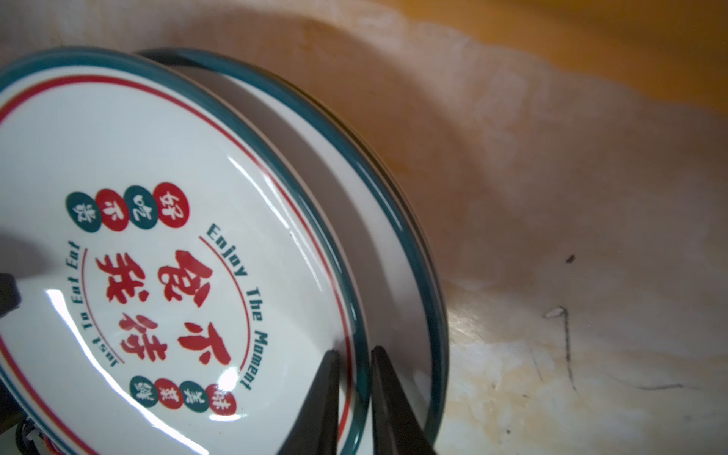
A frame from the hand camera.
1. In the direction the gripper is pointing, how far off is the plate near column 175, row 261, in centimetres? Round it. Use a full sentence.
In the pointing direction, the distance still to close between the jaws and the plate near column 175, row 261 is 3cm.
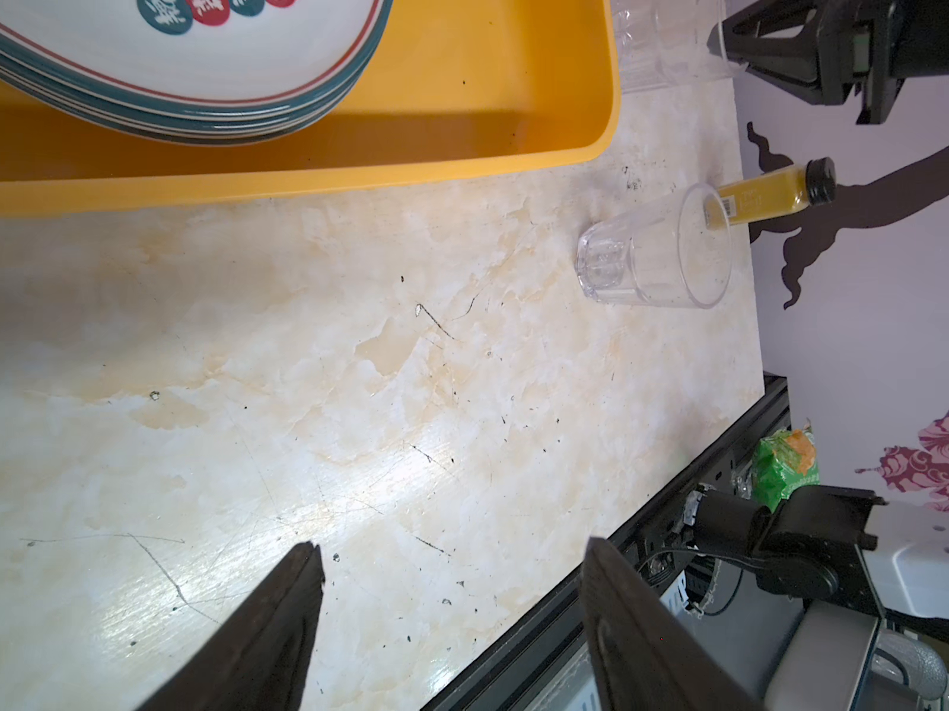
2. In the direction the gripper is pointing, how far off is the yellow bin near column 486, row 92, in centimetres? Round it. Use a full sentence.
In the pointing direction, the distance still to close between the jaws and the yellow bin near column 486, row 92 is 27cm.
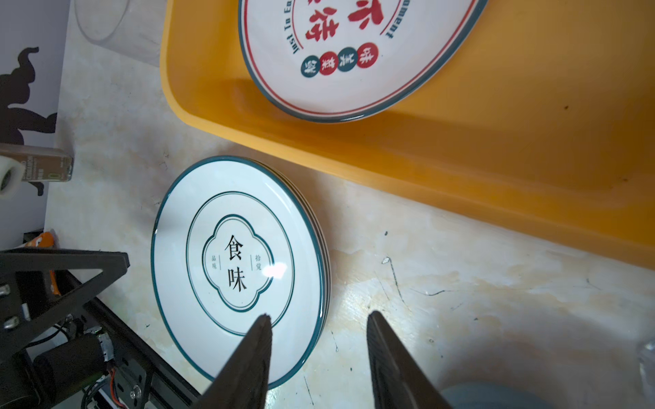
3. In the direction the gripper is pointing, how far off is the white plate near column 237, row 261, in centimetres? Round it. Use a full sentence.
In the pointing direction, the distance still to close between the jaws and the white plate near column 237, row 261 is 11cm.
